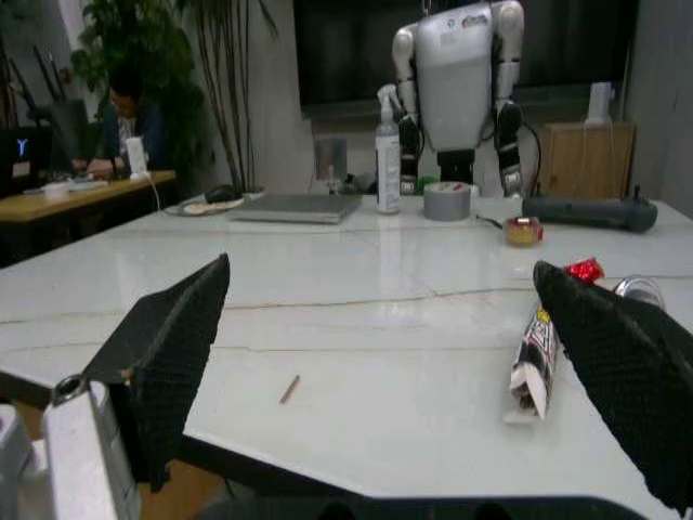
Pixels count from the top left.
How much distance separates the camera from the wrapper at pixel column 534, row 366 (feet)? Answer in JSON.
Answer:
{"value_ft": 1.0}
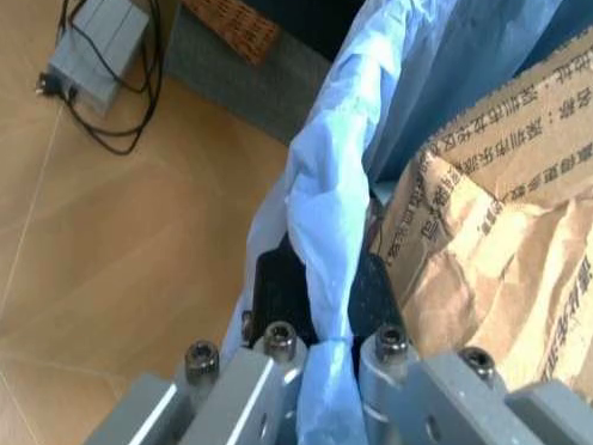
How much distance separates the camera from the spot at column 280, row 148 (feet)? Answer in JSON.
Answer:
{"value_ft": 3.8}
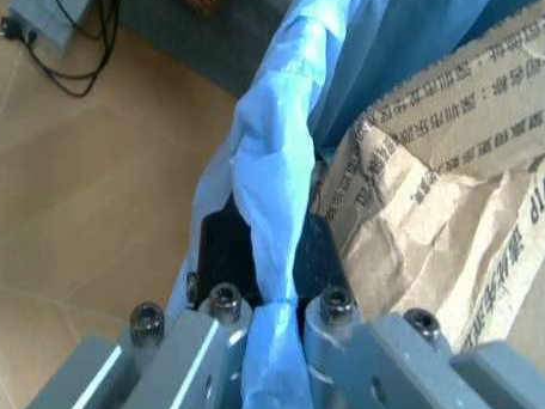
How much distance separates the camera from the spot at column 139, row 92 (feet)? Answer in JSON.
Answer:
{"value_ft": 3.3}
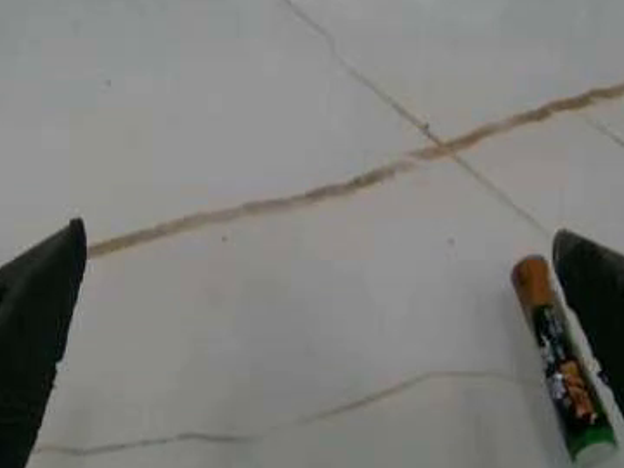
How much distance separates the camera from the spot at column 184, row 117 (feet)? Answer in JSON.
Answer:
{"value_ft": 0.7}
